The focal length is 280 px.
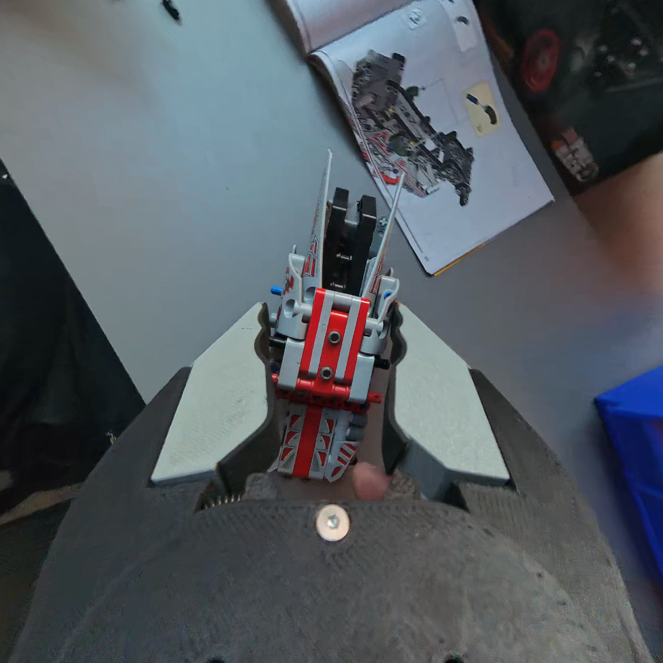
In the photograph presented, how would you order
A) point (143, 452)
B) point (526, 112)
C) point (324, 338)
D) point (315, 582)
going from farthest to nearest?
point (526, 112) → point (324, 338) → point (143, 452) → point (315, 582)

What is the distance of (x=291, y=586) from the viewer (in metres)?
0.042

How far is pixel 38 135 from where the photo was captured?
0.190m

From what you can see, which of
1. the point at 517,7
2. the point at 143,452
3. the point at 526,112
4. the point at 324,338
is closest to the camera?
the point at 143,452

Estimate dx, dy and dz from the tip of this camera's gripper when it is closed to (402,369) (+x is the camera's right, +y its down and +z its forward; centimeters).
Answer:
(2.4, 2.6, -6.1)

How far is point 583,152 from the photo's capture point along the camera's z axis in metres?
0.211

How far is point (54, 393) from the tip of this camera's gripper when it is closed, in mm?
276

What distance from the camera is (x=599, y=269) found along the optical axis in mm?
239

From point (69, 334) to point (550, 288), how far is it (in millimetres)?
423

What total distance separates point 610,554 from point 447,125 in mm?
270

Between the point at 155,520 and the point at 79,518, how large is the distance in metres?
0.015

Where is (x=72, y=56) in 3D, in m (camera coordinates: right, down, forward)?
(-0.179, -0.191, 0.193)

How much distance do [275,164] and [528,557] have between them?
24.2 centimetres

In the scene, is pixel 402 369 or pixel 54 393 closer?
pixel 402 369

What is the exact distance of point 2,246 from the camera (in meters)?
0.211

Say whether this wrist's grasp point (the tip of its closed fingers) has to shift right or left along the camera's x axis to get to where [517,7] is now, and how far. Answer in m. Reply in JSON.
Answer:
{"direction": "right", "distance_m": 0.133}

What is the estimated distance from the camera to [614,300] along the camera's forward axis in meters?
0.240

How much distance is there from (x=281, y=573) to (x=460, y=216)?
25.0 cm

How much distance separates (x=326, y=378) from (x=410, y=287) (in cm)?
13.2

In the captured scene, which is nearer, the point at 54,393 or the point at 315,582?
the point at 315,582

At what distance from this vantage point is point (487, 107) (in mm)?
225

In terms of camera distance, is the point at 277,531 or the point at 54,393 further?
the point at 54,393

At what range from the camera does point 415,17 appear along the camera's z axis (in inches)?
7.99

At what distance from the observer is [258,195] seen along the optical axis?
20.7 centimetres

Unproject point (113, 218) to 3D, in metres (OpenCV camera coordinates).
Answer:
(-0.153, -0.079, 0.196)

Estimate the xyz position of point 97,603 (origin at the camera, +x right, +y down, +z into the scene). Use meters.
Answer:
(-0.036, 0.041, 0.042)

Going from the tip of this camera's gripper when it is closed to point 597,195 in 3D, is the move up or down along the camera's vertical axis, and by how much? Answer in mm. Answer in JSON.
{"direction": "up", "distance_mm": 103}
